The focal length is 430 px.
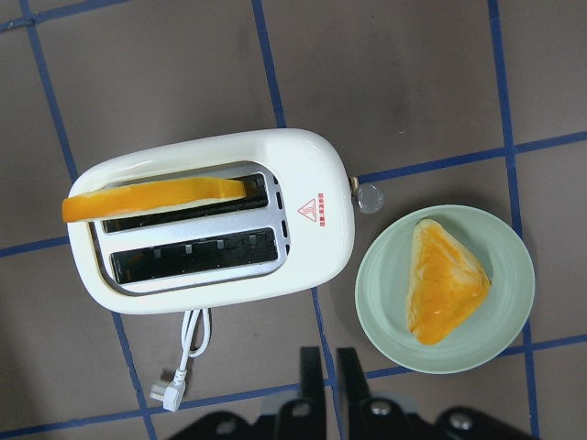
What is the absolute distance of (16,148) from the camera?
48.1 cm

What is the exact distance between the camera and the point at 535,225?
0.480 m

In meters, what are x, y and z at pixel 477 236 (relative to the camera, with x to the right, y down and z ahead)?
(0.204, 0.018, 0.479)

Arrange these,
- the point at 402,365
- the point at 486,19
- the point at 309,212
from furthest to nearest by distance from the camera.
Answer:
the point at 402,365 → the point at 486,19 → the point at 309,212

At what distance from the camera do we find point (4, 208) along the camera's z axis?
19.55 inches

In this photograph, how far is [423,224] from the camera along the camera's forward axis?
0.464 meters

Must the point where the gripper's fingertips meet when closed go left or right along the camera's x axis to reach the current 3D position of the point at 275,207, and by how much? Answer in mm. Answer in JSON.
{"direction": "left", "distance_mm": 27}

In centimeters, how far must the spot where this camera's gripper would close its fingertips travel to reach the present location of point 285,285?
16.9

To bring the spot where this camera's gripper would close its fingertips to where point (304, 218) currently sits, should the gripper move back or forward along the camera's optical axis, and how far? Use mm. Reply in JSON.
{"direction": "forward", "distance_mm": 158}

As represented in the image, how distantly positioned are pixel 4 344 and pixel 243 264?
1.316 ft

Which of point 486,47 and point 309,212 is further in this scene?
point 486,47

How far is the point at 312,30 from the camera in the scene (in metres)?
0.446

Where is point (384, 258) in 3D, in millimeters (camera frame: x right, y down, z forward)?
(102, 45, 489)

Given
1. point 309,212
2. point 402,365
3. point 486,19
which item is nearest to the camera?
point 309,212

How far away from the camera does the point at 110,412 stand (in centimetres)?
54.8

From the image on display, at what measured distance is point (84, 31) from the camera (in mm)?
453

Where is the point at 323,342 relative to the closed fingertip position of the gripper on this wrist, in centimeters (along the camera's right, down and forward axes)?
(2.2, 9.1, 35.7)

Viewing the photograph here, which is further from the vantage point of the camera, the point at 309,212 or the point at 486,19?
the point at 486,19

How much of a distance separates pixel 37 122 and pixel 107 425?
15.24 inches

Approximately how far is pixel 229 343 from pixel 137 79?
12.69 inches

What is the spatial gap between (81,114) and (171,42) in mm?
128

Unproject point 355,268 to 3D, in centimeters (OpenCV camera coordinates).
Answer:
(7.0, 5.6, 49.7)

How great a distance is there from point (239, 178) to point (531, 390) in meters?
0.455

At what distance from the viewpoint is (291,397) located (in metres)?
0.534

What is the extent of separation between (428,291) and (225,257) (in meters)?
0.228

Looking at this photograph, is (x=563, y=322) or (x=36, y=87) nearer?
(x=36, y=87)

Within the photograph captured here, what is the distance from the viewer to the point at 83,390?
0.543m
